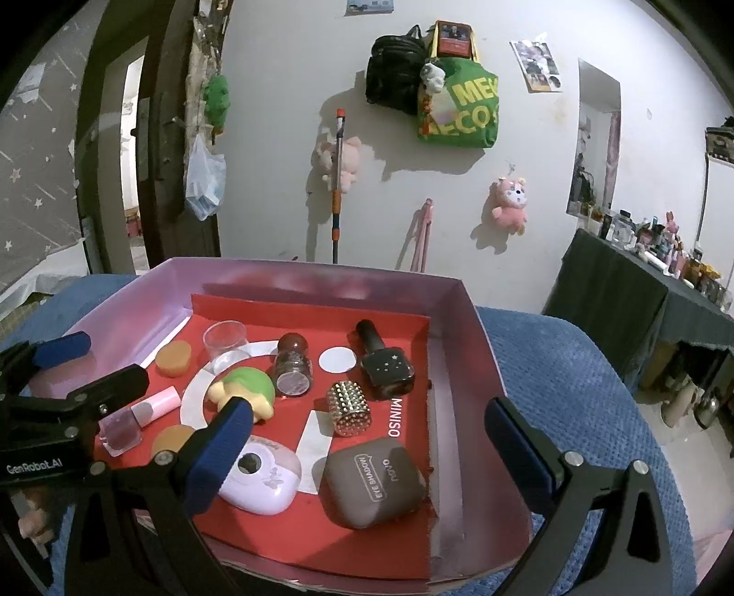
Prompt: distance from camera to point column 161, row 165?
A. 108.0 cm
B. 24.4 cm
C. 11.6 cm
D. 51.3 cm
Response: D

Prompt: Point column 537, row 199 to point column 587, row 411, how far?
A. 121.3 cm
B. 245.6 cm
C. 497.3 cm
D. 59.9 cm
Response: A

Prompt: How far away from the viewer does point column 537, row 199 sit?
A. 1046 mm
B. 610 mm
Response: A

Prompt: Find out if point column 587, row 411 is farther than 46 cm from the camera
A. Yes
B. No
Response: B

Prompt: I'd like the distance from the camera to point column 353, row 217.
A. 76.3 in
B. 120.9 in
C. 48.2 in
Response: C

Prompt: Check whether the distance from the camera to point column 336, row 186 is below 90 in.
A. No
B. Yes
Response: B

